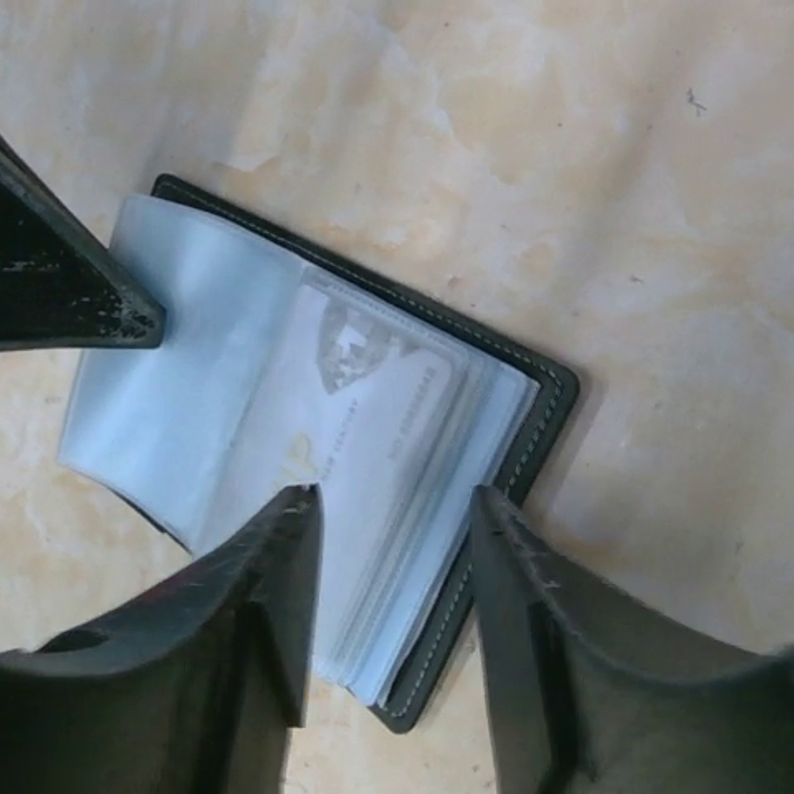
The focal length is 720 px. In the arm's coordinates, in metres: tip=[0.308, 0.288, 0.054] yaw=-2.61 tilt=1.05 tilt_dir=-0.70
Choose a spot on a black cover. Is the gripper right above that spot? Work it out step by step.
Black cover: pixel (553, 404)
Going straight down, the gripper lands at: (464, 495)
Gap right in the picture: about 0.023 m
Gap up in the picture: about 0.021 m
Picture right, in the arm's axes = (cos(yaw), sin(yaw)) = (cos(-2.61), sin(-2.61)) = (-0.862, -0.507)
Picture up, in the arm's axes = (-sin(yaw), cos(yaw)) = (0.507, -0.862)
Move = gap right * picture right + gap up * picture up = 0.023 * (-0.862, -0.507) + 0.021 * (0.507, -0.862) = (-0.009, -0.030) m
New position = tip + move = (0.308, 0.288) + (-0.009, -0.030) = (0.299, 0.258) m
Distance to move = sqrt((-0.009)^2 + (-0.030)^2) = 0.031 m
Lined up (within 0.02 m)? 0.031 >= 0.02, so no
